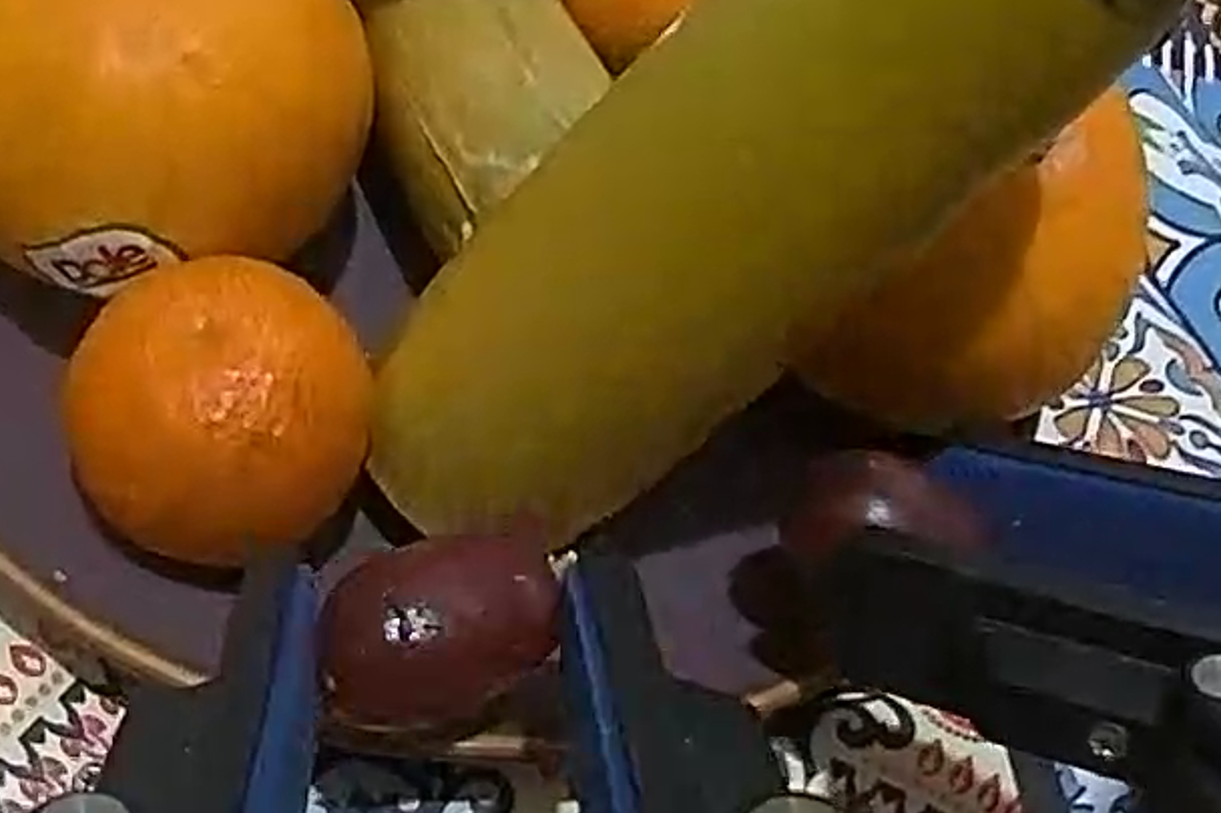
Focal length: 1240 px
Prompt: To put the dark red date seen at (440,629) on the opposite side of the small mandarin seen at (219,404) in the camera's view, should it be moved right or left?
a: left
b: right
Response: a

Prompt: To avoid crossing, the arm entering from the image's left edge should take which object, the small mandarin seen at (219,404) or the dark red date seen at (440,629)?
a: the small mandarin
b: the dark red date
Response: a

